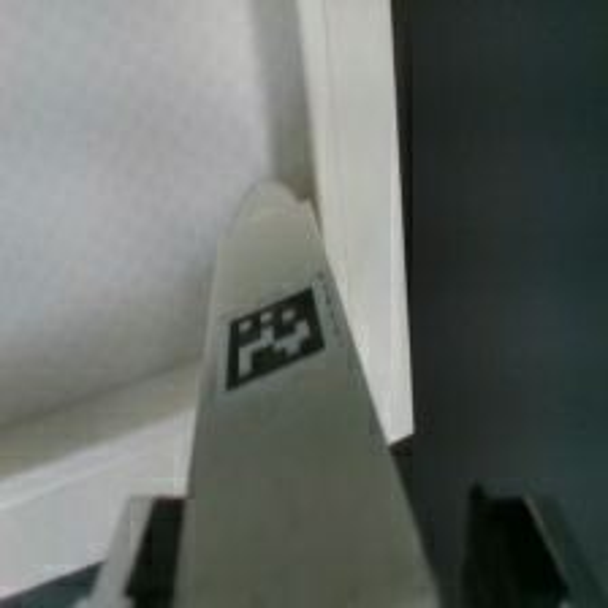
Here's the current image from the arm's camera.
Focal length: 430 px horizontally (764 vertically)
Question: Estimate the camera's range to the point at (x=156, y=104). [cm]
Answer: 16cm

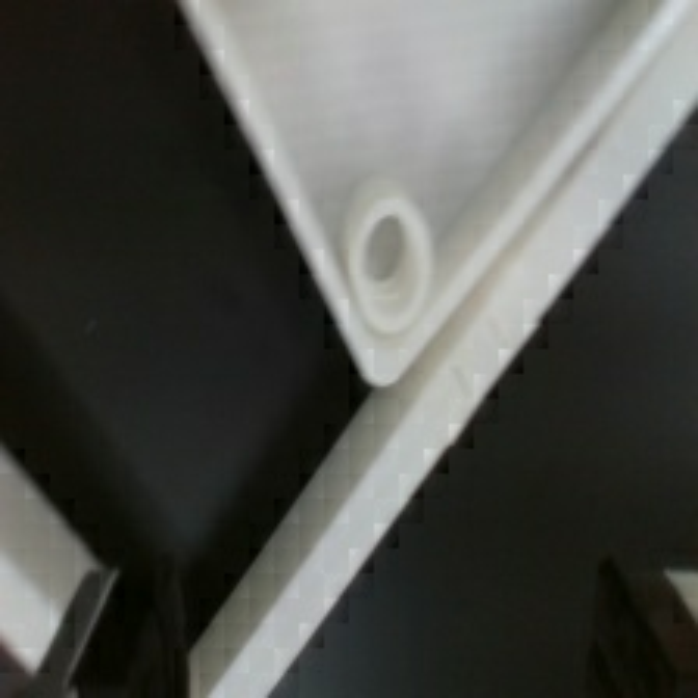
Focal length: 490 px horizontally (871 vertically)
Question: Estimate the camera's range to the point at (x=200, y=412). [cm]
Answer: 23cm

